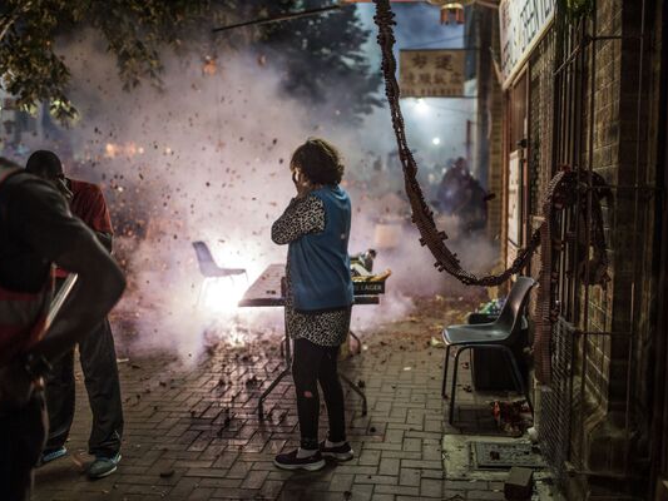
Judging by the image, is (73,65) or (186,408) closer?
(186,408)

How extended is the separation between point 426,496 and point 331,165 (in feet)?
7.94

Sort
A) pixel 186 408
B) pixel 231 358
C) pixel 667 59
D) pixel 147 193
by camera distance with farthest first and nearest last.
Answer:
pixel 147 193, pixel 231 358, pixel 186 408, pixel 667 59

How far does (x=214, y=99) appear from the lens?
2022 cm

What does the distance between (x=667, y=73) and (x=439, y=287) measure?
1022 centimetres

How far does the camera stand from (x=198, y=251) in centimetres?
1135

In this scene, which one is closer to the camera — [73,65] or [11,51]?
[11,51]

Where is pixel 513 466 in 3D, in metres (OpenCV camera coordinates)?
(1.33, 1.60, 4.97)

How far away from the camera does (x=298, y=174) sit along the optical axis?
4.98 metres

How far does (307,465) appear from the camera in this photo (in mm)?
5032

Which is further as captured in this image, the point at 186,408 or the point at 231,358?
the point at 231,358

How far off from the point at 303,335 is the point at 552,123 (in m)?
2.68

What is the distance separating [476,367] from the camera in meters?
6.96

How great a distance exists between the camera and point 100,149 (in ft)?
82.9

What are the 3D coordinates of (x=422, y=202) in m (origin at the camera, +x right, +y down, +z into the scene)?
(0.58, -0.31, 4.37)

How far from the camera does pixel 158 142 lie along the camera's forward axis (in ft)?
63.4

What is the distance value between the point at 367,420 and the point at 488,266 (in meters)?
7.73

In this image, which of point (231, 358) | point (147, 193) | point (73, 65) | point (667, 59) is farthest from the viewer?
point (147, 193)

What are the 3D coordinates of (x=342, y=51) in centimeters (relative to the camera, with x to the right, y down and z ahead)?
(37, -828, 2808)

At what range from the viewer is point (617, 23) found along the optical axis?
3.82 m

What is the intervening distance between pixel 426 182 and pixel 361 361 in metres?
55.5

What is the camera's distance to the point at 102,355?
5102mm

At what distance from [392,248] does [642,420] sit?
13008 mm
